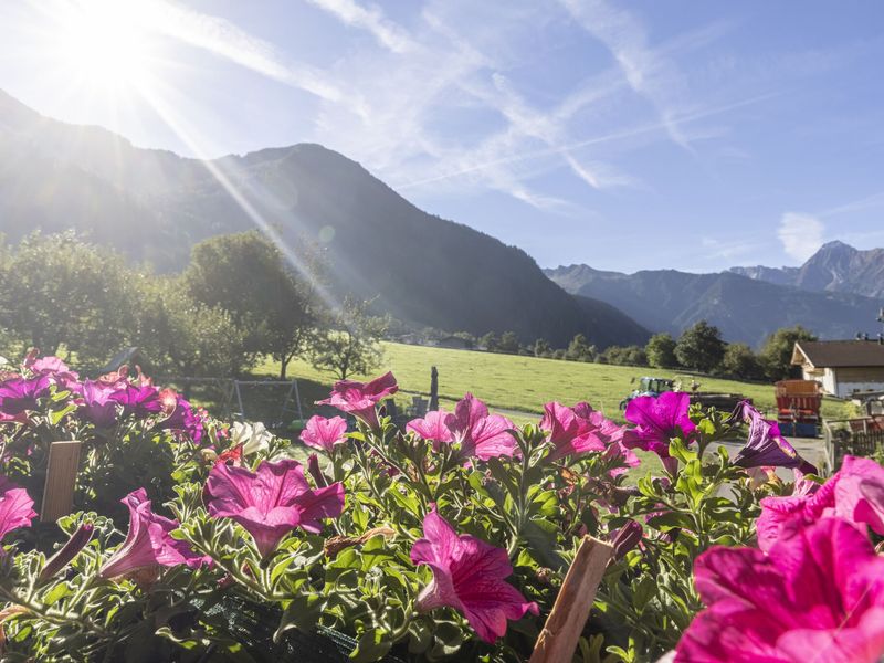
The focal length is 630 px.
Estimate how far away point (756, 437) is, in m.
0.583
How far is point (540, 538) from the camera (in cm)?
56.9
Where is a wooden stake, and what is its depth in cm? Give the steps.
Location: (60, 480)
Endpoints: (52, 521), (70, 440)
Apparent size = sqrt((70 - 52)^2 + (521 - 440)^2) = 83 px
Physical size: about 8.0 cm
Distance from the camera = focal length * physical size / apparent size = 630 * 8.0 / 83 = 60.7 cm
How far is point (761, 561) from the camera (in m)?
0.524
